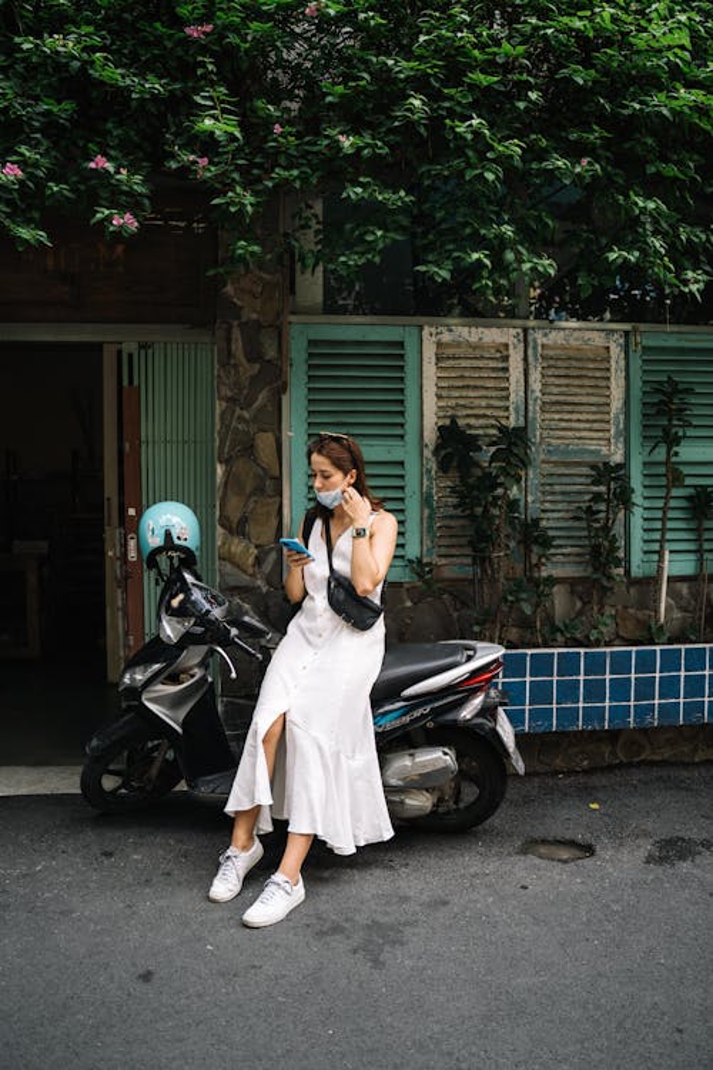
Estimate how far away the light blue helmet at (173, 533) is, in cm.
441.4
